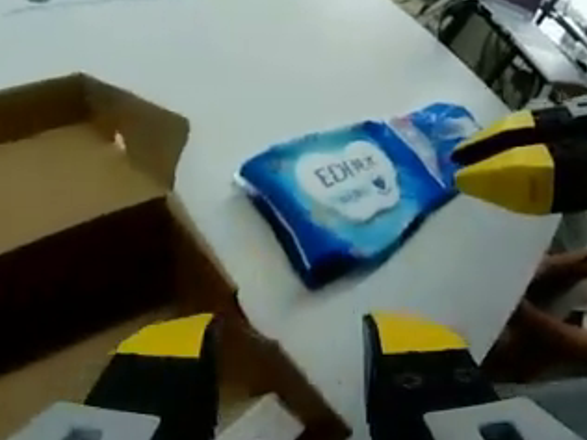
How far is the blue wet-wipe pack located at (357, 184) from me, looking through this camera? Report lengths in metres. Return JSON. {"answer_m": 0.328}
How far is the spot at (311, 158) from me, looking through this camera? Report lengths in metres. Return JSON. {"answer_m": 0.323}
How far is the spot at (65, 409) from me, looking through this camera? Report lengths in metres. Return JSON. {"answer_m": 0.054}
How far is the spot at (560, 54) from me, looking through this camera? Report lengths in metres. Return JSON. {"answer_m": 0.779}
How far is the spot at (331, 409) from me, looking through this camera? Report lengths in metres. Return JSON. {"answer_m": 0.167}
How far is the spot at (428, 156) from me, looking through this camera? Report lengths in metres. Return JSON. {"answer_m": 0.386}
